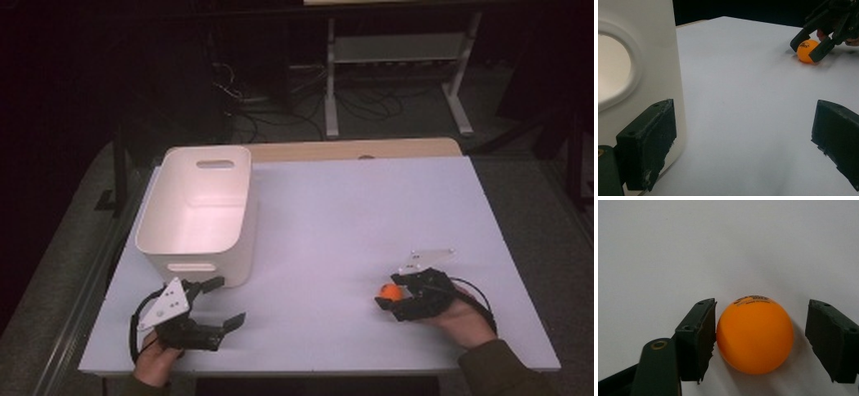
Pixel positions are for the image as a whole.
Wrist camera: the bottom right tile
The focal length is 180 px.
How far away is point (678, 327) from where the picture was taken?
0.069 metres

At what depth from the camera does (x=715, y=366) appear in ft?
0.351

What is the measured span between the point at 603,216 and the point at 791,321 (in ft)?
0.650

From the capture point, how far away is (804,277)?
12.5 cm

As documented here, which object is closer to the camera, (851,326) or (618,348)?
(851,326)

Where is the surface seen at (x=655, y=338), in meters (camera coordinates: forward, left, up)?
(0.119, 0.047, -0.026)

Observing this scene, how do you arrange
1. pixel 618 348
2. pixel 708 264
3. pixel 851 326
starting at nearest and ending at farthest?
pixel 851 326 < pixel 618 348 < pixel 708 264

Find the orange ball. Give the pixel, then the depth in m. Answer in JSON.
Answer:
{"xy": [754, 336], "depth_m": 0.082}

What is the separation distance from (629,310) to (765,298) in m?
0.102

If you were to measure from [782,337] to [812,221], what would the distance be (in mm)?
117

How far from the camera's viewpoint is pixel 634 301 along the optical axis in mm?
134

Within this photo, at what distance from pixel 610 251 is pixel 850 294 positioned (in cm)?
19.2

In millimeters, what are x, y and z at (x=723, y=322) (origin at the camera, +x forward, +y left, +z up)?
(81, 2, -11)

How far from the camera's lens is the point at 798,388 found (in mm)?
96

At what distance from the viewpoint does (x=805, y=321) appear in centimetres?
11.1

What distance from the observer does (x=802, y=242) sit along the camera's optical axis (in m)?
0.139

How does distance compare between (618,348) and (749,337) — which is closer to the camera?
(749,337)

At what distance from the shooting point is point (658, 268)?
0.473 feet
